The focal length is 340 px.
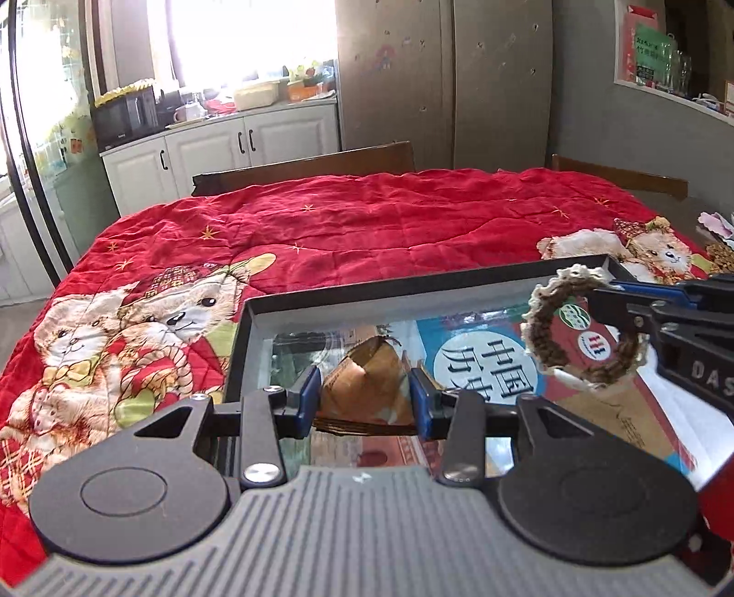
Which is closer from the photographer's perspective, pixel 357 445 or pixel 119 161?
pixel 357 445

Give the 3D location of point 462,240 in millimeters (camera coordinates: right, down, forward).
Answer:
(105, -55, 348)

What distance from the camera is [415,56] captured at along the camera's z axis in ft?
3.423

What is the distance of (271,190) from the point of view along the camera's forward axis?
486 mm

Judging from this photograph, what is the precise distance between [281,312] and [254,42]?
2060 mm

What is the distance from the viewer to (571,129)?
1146 mm

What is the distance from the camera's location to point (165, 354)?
243 mm

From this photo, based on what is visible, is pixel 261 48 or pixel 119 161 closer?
pixel 119 161

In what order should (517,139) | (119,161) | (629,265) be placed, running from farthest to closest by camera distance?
1. (119,161)
2. (517,139)
3. (629,265)

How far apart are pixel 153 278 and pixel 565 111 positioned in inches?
62.05

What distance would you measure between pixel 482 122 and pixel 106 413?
4.745 feet

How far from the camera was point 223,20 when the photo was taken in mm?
1426

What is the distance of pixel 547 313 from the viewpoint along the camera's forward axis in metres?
0.175

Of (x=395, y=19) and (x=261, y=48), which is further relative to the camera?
(x=261, y=48)

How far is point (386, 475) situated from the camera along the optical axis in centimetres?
6.1

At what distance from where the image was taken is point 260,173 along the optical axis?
0.642 metres

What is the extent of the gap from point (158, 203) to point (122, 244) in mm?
1501

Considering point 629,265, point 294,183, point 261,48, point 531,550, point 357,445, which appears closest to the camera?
point 531,550

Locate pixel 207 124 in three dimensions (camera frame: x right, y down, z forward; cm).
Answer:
(-77.4, -82.9, 141.6)

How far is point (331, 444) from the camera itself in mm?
177

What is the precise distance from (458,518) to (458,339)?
0.193 m

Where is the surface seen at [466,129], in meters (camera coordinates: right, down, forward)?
(0.413, -0.654, 1.222)

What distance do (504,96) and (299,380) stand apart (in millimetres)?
1442
